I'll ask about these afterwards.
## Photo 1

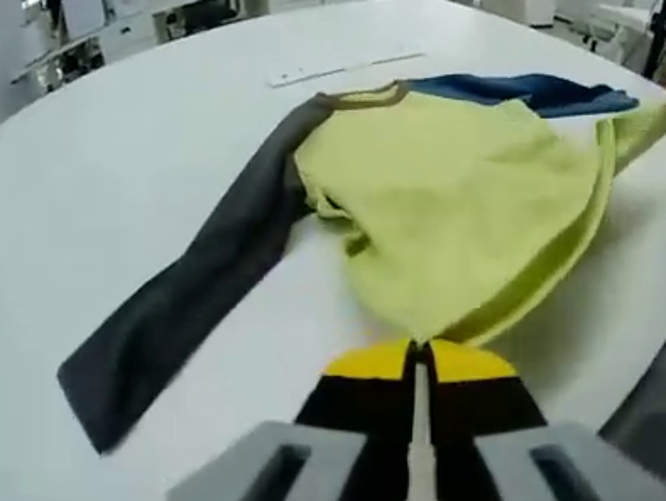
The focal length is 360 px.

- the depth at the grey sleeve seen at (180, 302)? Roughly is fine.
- Somewhere near 265 millimetres.
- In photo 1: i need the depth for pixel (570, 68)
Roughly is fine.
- Its depth is about 519 millimetres.
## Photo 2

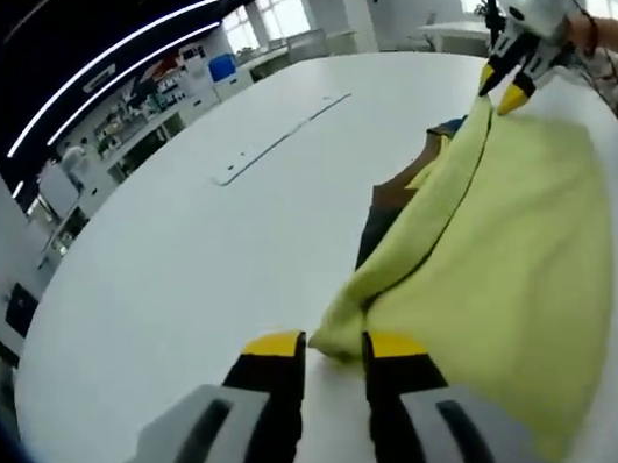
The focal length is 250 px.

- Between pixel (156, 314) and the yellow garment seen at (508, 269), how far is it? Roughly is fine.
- Somewhere around 306 millimetres.
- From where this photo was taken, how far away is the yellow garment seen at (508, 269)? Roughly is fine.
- Roughly 120 millimetres.
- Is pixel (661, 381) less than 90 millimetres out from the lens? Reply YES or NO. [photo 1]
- NO
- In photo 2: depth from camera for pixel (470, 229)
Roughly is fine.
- 149 millimetres from the camera.
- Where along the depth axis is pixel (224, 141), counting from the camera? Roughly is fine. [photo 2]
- About 456 millimetres.
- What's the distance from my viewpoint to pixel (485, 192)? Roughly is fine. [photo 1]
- It's 280 millimetres away.
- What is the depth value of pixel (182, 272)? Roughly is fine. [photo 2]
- 233 millimetres.
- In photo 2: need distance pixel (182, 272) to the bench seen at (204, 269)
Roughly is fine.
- That's roughly 33 millimetres.
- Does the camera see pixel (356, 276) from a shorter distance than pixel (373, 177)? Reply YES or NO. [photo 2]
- YES
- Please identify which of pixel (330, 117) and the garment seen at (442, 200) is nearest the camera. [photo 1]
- The garment seen at (442, 200) is nearer.
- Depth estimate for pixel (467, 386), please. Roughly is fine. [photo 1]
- It's about 84 millimetres away.
